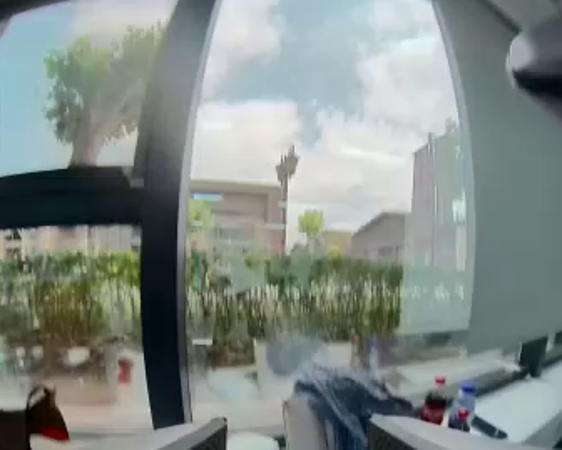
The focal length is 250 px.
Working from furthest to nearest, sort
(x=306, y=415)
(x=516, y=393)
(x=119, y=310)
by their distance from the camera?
(x=516, y=393)
(x=119, y=310)
(x=306, y=415)

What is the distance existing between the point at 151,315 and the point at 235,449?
0.336 m

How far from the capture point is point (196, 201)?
24.39 inches

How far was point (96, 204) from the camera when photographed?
1.645ft

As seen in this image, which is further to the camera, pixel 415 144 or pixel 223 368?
pixel 415 144

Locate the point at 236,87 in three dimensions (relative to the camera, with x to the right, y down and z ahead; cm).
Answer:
(-11.8, -37.1, 67.5)

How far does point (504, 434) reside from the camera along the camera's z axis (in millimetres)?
442

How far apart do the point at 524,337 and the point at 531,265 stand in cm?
31.2

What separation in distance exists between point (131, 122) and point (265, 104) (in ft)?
1.128

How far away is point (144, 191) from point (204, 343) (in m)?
0.397

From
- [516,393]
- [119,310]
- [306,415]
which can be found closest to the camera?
[306,415]

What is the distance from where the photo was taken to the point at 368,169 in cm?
74.7

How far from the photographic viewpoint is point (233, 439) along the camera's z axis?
1.419ft

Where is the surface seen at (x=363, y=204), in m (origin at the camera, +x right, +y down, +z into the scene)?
(0.242, -0.065, 0.739)

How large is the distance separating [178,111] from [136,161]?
0.459ft

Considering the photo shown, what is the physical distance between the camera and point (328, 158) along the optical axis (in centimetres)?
72.5

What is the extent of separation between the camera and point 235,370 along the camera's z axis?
619 millimetres

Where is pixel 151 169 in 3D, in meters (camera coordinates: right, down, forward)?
(-0.267, -0.124, 0.515)

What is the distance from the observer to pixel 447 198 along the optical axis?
30.25 inches

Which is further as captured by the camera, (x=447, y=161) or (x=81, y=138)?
(x=447, y=161)

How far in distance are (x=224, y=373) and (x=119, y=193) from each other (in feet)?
1.725

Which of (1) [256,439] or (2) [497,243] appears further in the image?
(2) [497,243]

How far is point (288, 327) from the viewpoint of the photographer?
0.673 meters
